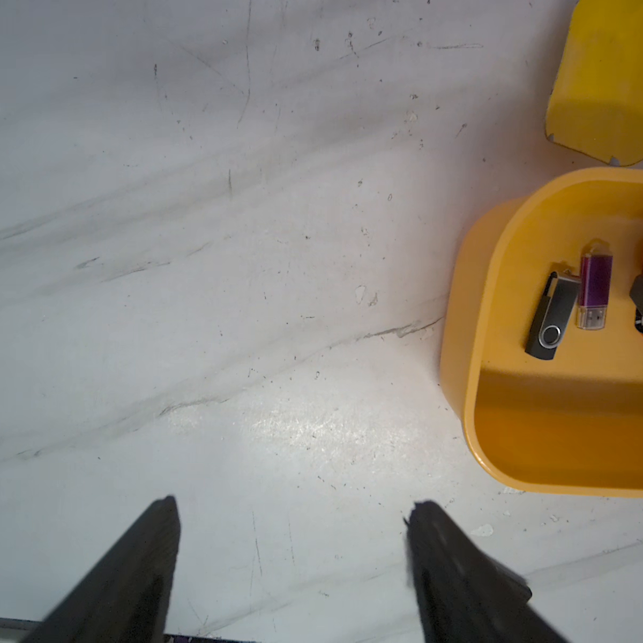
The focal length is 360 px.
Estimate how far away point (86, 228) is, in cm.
23.2
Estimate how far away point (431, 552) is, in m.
0.09
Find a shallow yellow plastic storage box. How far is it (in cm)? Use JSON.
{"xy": [581, 423], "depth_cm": 26.5}
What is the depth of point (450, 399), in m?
0.23
